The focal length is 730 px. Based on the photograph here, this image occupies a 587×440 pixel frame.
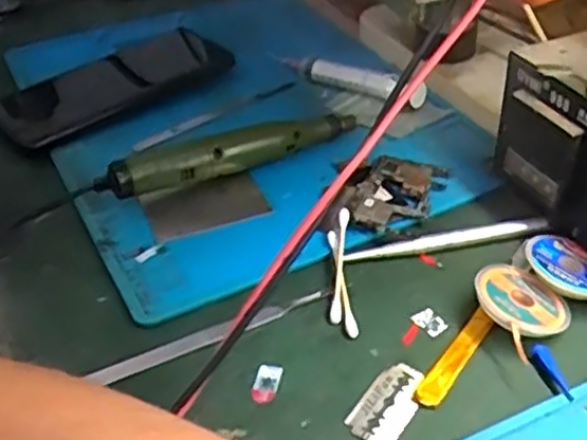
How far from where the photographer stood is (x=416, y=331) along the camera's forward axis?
338 mm

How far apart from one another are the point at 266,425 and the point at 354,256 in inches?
4.24

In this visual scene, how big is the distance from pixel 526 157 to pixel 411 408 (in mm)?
149

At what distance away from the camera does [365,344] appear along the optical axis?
13.16 inches

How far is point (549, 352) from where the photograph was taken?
1.051 ft

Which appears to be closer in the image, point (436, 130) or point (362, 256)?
point (362, 256)

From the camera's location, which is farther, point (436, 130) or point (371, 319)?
point (436, 130)

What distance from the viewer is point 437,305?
35.1 centimetres

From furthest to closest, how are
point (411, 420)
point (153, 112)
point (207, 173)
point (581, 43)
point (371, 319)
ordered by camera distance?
point (153, 112), point (207, 173), point (581, 43), point (371, 319), point (411, 420)

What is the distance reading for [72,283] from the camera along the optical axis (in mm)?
377

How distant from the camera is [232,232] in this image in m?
0.407

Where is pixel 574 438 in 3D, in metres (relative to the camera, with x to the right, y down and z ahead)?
(0.112, 0.087, 0.286)

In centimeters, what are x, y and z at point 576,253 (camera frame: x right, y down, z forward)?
(14.2, 1.7, 35.9)

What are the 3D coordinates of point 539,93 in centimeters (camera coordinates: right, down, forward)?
(12.2, -6.2, 35.5)

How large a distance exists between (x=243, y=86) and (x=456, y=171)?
174 mm

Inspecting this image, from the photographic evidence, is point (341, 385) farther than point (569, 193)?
No

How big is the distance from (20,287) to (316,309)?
0.504 ft

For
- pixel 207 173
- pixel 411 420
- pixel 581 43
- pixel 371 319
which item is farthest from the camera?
pixel 207 173

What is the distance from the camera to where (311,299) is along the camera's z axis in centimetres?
35.8

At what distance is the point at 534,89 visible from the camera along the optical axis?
357mm

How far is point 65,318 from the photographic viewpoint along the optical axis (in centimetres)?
36.2

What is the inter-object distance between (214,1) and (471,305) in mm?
435

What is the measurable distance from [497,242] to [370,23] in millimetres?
268
